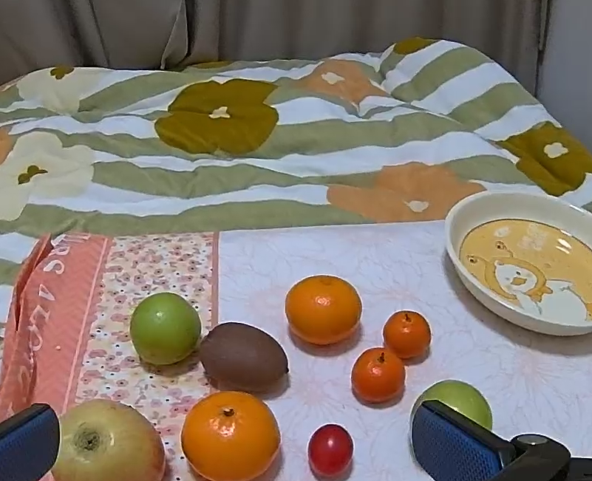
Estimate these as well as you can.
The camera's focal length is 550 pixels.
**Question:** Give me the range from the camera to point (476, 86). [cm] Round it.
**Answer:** About 121 cm

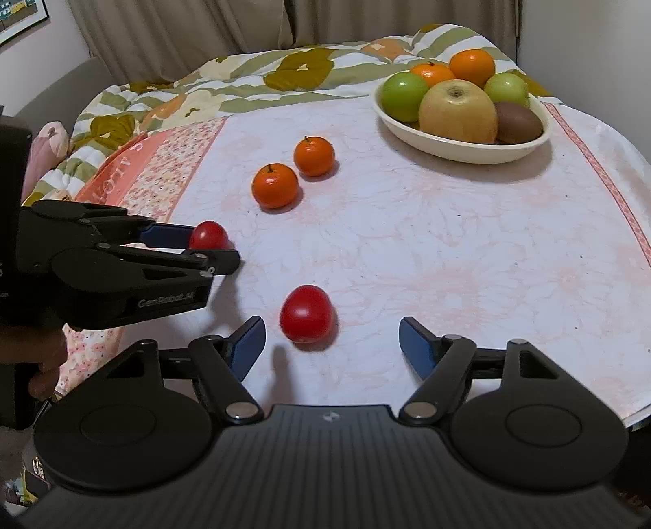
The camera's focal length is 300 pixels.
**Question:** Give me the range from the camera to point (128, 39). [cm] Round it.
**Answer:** About 104 cm

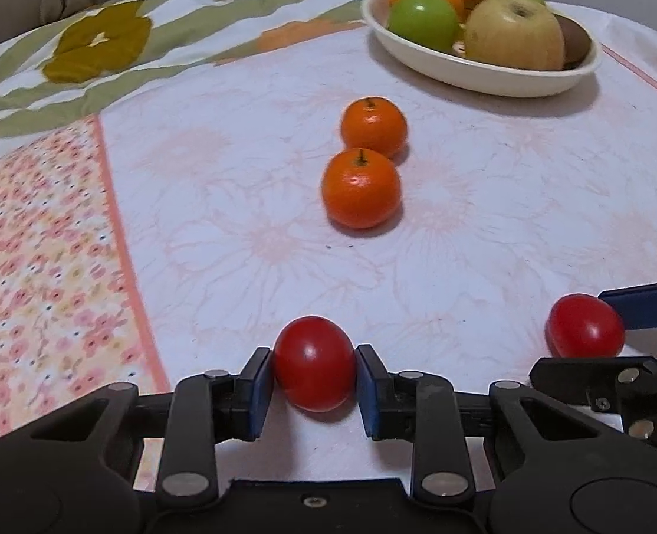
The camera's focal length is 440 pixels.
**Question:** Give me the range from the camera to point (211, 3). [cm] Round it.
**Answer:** About 74 cm

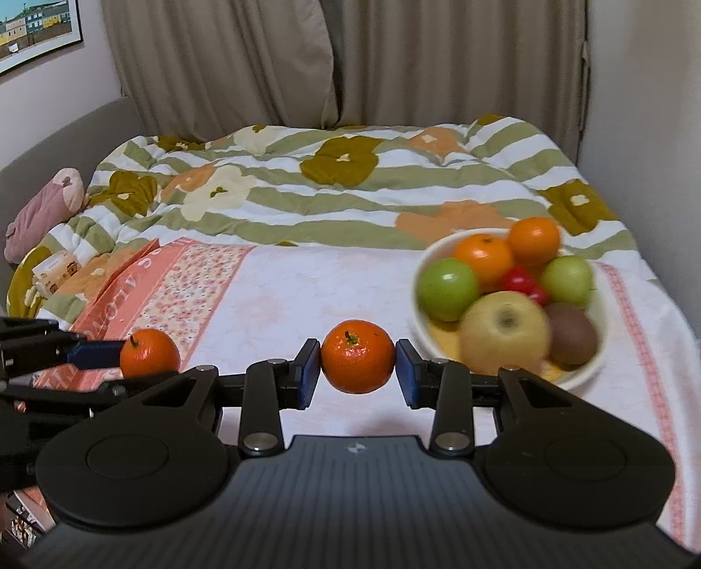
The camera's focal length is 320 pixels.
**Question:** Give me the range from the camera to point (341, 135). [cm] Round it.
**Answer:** About 104 cm

